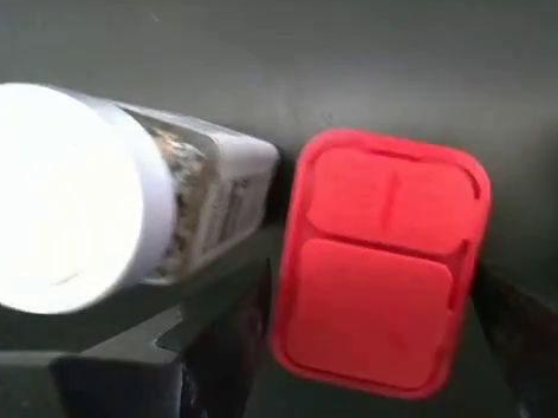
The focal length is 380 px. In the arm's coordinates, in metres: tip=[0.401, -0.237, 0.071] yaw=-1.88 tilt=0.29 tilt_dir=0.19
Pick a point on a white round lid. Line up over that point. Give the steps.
White round lid: pixel (41, 196)
Going straight down, the gripper lands at: (371, 273)
Offset right in the image ≈ -0.066 m
Offset up in the image ≈ 0.024 m
Image right, in the arm's axes = (cos(yaw), sin(yaw)) = (cos(-1.88), sin(-1.88)) = (-0.304, -0.953)
Image up, in the arm's axes = (-sin(yaw), cos(yaw)) = (0.953, -0.304)
Move = offset right × image right + offset up × image up = -0.066 × (-0.304, -0.953) + 0.024 × (0.953, -0.304) = (0.043, 0.056) m
New position = tip + move = (0.401, -0.237) + (0.043, 0.056) = (0.444, -0.181) m
Length of the move = √(0.043² + 0.056²) = 0.071 m
Lined up before moving (within 0.02 m)? 0.071 ≥ 0.02, so no
